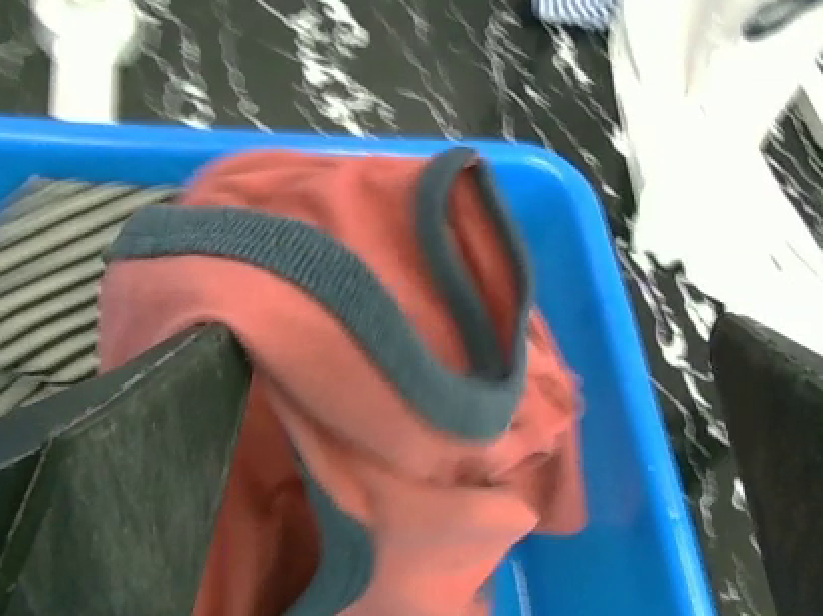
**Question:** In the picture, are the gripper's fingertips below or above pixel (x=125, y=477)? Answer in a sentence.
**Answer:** In the picture, the gripper's fingertips are above pixel (x=125, y=477).

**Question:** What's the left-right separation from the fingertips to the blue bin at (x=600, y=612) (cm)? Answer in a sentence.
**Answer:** The arm's lateral step to align the jaws with the blue bin at (x=600, y=612) is 5 centimeters right.

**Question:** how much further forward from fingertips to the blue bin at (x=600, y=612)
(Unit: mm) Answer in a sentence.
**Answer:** Looking down the gripper's axis, the fingertips are behind the blue bin at (x=600, y=612) by 24 millimeters.

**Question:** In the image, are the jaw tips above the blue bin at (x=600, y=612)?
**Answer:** Yes.

